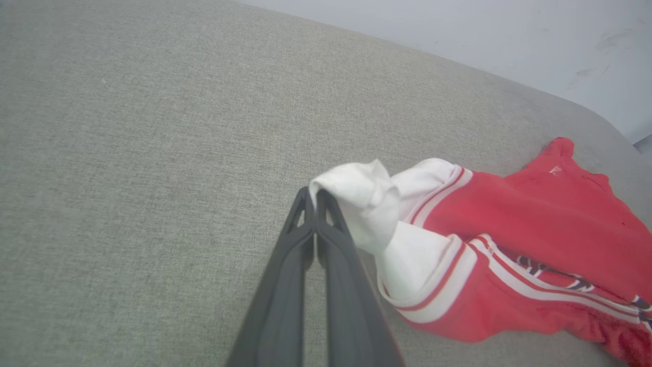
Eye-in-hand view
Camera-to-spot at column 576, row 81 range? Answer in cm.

Approximately 64.7 cm.

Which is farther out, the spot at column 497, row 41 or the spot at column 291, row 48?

The farther one is the spot at column 497, row 41.

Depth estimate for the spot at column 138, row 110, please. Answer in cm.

I'd say 20.3 cm.

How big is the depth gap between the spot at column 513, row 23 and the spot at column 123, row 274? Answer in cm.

Around 40.1 cm, I think.

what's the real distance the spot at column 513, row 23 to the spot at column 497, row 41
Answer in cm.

Estimated: 4.5 cm.

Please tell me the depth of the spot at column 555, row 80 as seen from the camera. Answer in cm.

That's 64.7 cm.

